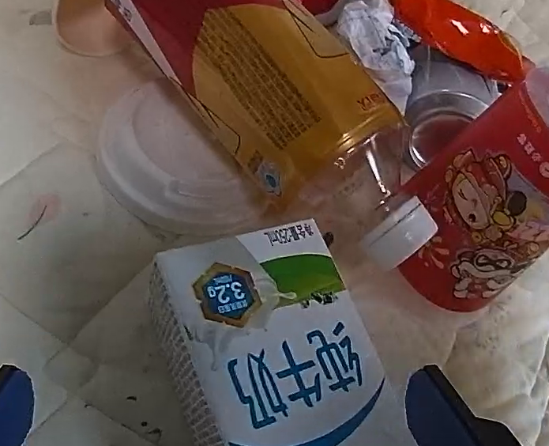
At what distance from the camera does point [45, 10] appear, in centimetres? About 26.1 centimetres from the camera.
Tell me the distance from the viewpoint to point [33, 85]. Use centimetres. Approximately 22.9 centimetres.
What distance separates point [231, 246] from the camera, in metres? Around 0.167 metres.
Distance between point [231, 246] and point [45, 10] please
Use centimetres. Approximately 21.3 centimetres.
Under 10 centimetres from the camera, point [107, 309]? No.
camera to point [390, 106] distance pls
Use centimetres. Point [390, 106] sits about 18.2 centimetres away.
